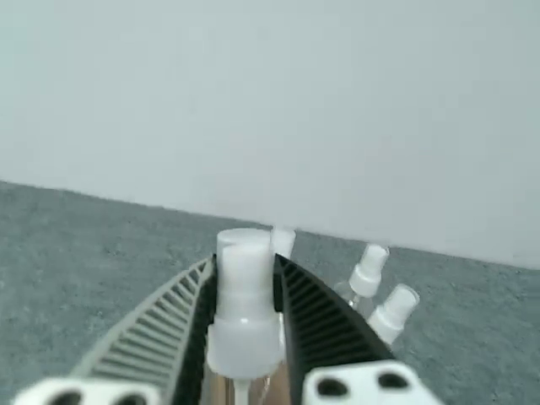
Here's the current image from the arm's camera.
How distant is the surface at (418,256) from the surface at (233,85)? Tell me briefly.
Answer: My estimate is 309 mm.
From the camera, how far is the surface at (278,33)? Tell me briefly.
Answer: About 397 mm from the camera.
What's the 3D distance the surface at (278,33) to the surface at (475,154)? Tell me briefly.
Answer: 280 mm
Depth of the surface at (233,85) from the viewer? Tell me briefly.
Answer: Roughly 426 mm.
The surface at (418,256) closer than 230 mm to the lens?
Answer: nope
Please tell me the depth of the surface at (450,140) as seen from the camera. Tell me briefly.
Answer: I'd say 460 mm.
